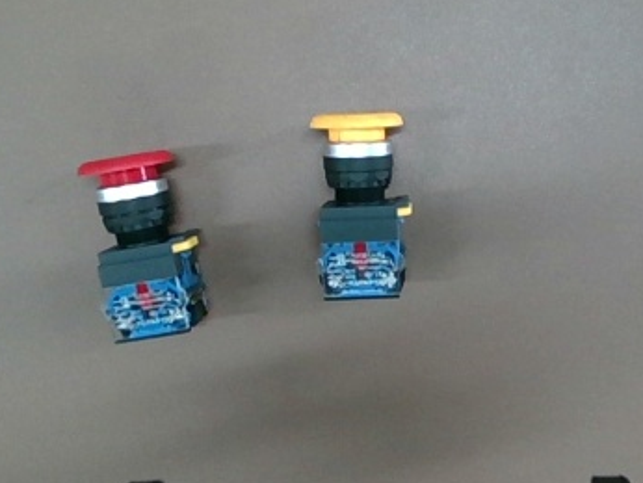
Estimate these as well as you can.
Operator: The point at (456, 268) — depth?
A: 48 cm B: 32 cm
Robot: B
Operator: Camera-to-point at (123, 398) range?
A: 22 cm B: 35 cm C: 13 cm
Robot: B
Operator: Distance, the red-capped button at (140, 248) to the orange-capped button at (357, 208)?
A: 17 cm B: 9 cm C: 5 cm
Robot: B
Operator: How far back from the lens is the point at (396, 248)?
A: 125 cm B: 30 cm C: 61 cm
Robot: B
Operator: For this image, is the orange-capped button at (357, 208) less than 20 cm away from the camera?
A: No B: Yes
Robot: A
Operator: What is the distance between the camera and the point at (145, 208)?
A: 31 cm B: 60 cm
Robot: A
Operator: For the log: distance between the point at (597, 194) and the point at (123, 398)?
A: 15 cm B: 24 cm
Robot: B
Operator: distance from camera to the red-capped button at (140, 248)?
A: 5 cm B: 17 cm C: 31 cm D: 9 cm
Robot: C
